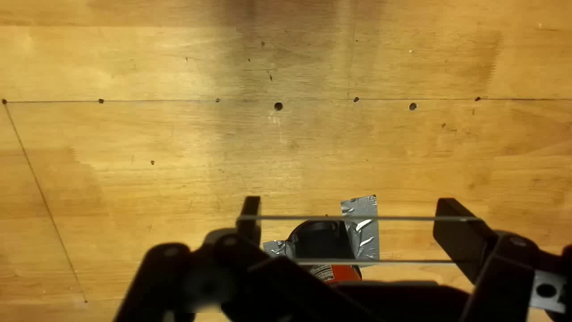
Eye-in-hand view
please estimate depth for the spot located at (321, 244)
(Unit: inches)

I'd estimate 17.2 inches.

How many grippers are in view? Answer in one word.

One

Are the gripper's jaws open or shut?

The gripper's jaws are open.

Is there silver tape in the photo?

Yes, there is silver tape near the bottom of the photo.

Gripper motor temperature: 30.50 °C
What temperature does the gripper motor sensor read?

The gripper motor sensor reads 30.50 °C.

